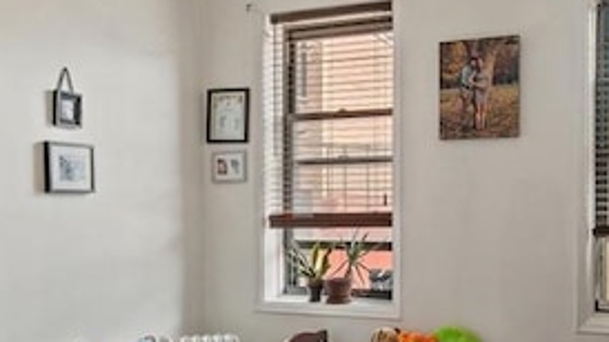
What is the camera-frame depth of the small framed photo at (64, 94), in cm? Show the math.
Edges: (66, 66), (66, 128)
Physical span across the line of sight ≈ 29.0 cm
Apparent span = 128 − 66 = 62 px
Focal length ≈ 740 px
Depth = focal length × physical span / apparent span = 740 × 29.0 / 62 = 346.1 cm
